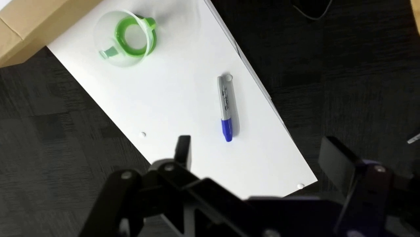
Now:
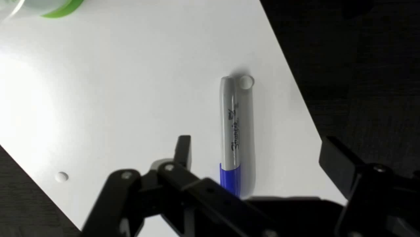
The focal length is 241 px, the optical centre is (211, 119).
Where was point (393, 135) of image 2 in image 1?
[361, 106]
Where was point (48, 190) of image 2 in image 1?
[135, 143]
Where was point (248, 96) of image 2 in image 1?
[230, 84]
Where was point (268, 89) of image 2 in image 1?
[239, 79]
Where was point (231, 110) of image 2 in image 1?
[223, 91]
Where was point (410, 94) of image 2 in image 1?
[369, 74]
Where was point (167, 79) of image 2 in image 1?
[192, 80]
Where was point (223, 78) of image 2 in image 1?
[218, 77]
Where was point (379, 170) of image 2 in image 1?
on the gripper
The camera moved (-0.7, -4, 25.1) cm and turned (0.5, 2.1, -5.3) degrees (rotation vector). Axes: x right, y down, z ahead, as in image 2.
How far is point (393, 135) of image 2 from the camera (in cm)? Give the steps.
Same point in image 1: (361, 106)
Lens distortion: small
With the camera's turn undone = (361, 106) rotated by (-0.5, -2.1, 5.3) degrees = (349, 122)
Disparity in x = 349 - 393 = -44 px
Pixels from centre = 349 - 211 = 138 px
Depth = (focal length · move right - pixels from centre · move ahead) / disparity = (241 · (-0.7) - 138 · 25.1) / (-44) = (-168.7 - 3463.8) / (-44) = -3632.5 / (-44) = 82.6 cm
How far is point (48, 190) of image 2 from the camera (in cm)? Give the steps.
Same point in image 1: (135, 143)
Lens distortion: small
With the camera's turn undone = (135, 143) rotated by (-0.5, -2.1, 5.3) degrees = (123, 138)
Disparity in x = 123 - 48 = 75 px
Pixels from centre = 123 - 211 = -88 px
Depth = (focal length · move right - pixels from centre · move ahead) / disparity = (241 · (-0.7) - (-88) · 25.1) / 75 = (-168.7 - (-2208.8)) / 75 = 2040.1 / 75 = 27.2 cm
